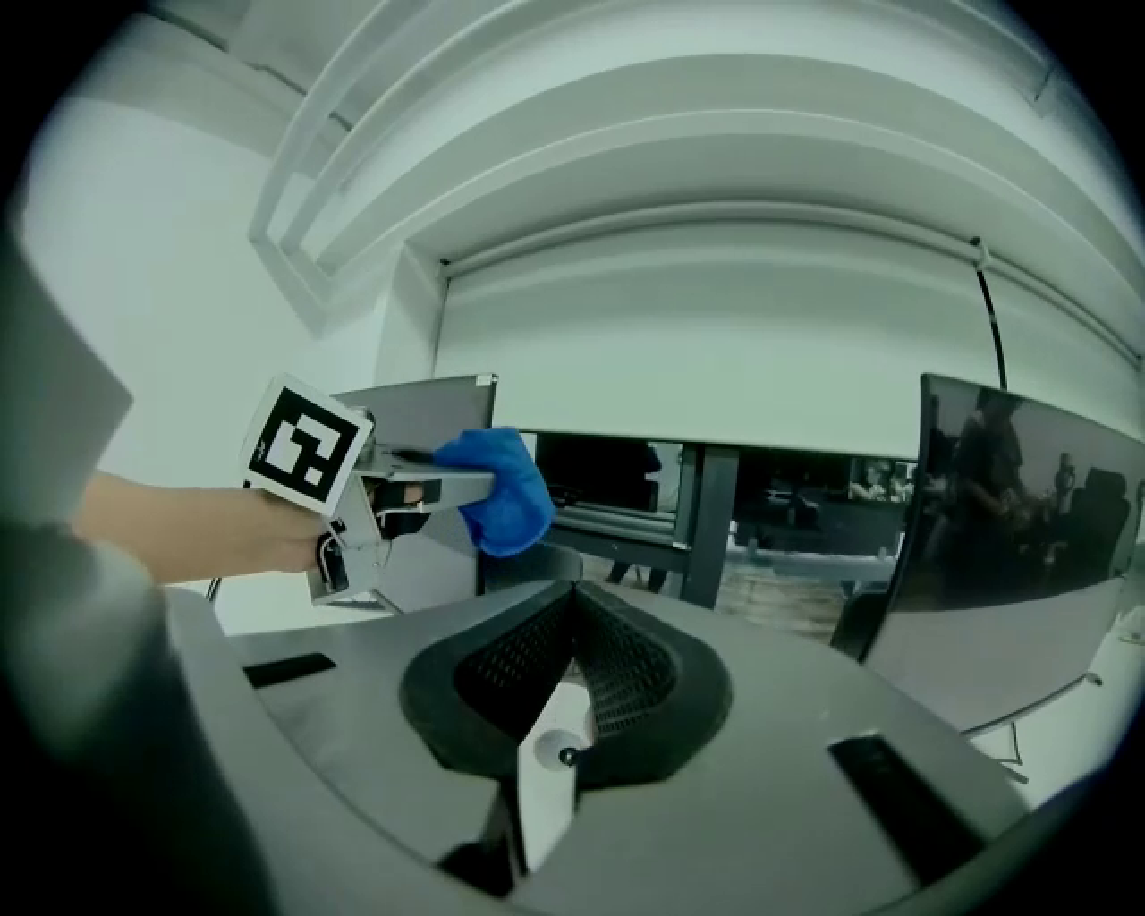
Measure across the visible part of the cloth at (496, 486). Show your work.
Actual size ≈ 12.3 cm
Edge pixels: (468, 429), (527, 548)
Size in the image = sqrt((527 - 468)^2 + (548 - 429)^2) = 133 px
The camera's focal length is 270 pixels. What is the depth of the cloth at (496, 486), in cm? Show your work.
Distance from the camera = focal length * actual size / size in the image = 270 * 12.3 / 133 = 25.0 cm
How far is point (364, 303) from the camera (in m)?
0.826
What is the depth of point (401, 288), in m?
0.742
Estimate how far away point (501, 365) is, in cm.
76.1
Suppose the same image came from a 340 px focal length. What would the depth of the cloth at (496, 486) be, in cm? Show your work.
Distance from the camera = focal length * actual size / size in the image = 340 * 12.3 / 133 = 31.4 cm
